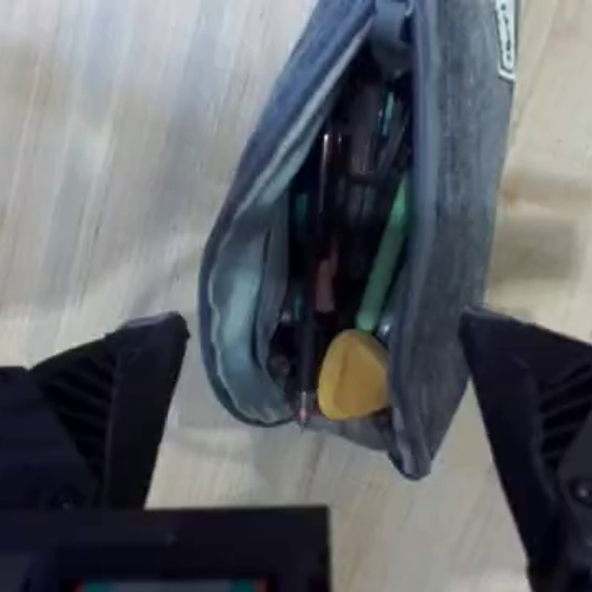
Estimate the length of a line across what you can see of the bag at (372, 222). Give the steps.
Physical span: about 10.2 cm
Endpoints: (225, 195), (490, 244)
Span in the image = sqrt((490 - 225)^2 + (244 - 195)^2) = 269 px
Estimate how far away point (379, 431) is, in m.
0.276
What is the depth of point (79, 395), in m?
0.164
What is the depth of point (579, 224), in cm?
28.5
